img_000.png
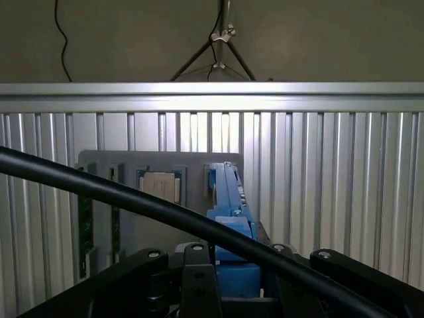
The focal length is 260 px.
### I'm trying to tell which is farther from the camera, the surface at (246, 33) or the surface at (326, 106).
surface at (246, 33)

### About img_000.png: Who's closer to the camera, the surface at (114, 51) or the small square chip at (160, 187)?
small square chip at (160, 187)

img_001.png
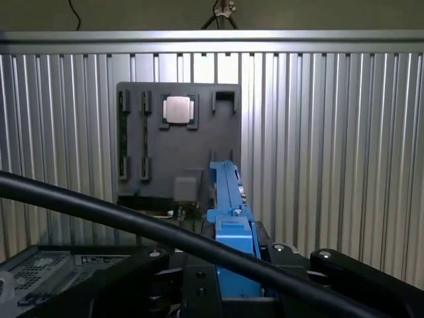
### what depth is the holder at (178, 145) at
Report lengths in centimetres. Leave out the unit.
43.7

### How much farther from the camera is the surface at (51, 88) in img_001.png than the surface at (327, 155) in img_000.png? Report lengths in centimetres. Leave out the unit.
10.6

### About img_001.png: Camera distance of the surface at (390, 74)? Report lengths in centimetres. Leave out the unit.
43.9

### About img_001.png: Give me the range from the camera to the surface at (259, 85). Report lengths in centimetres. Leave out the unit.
43.8

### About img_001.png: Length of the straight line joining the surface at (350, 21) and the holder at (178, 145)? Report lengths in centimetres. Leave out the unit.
127.8

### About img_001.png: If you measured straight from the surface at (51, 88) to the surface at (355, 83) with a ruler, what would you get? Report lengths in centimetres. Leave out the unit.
51.6

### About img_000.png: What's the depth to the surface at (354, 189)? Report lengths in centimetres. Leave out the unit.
33.7

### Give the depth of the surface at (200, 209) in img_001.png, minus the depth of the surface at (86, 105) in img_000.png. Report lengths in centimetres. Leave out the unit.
8.5

